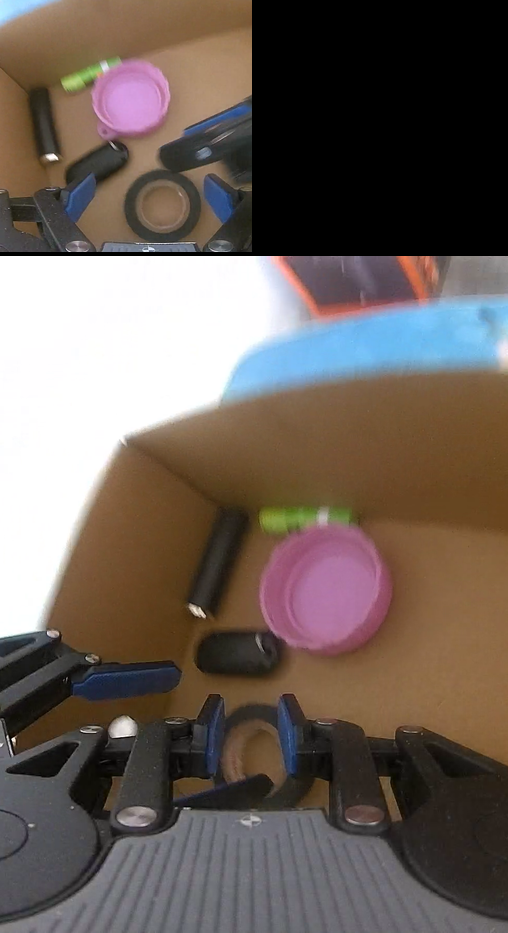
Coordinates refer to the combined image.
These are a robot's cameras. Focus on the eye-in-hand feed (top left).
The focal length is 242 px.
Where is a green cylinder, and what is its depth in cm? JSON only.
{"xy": [89, 74], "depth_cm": 22.1}
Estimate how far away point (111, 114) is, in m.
0.208
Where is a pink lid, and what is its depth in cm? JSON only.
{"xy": [130, 103], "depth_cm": 21.1}
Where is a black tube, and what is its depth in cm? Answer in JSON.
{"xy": [45, 126], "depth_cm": 20.4}
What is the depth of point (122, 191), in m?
0.195
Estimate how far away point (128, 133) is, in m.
0.200
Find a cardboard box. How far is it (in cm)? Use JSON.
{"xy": [116, 5], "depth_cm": 16.7}
